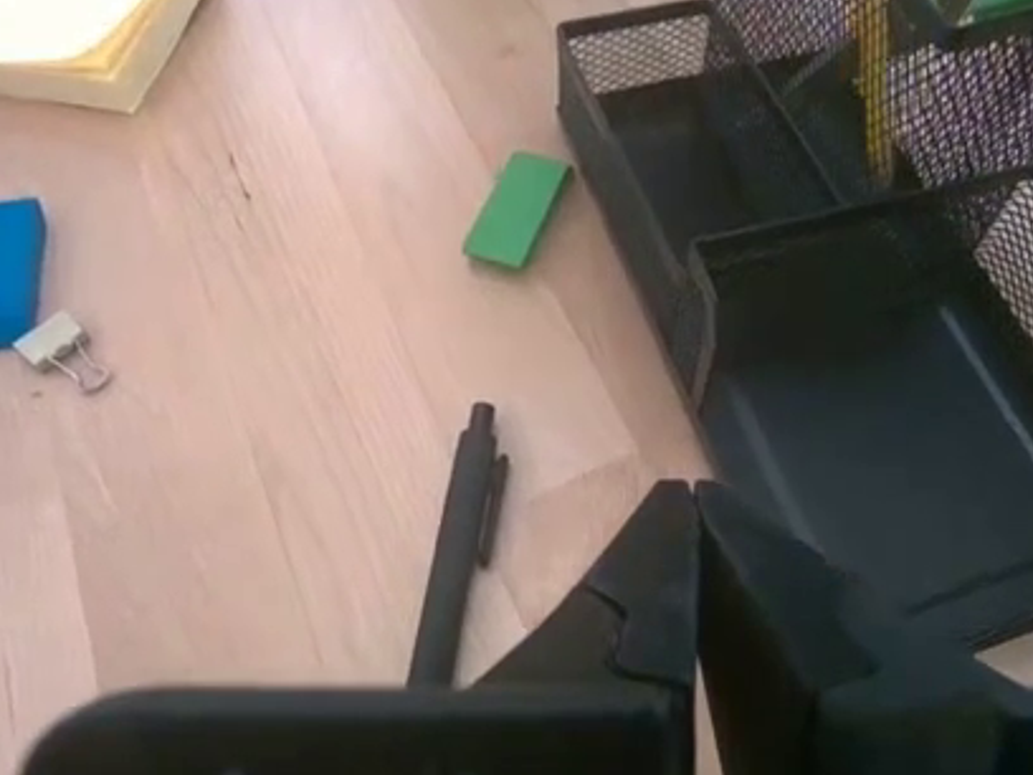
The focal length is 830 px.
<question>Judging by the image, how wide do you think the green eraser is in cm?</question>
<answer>2.2 centimeters</answer>
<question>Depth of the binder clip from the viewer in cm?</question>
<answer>22.7 centimeters</answer>
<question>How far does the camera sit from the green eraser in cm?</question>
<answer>25.9 centimeters</answer>
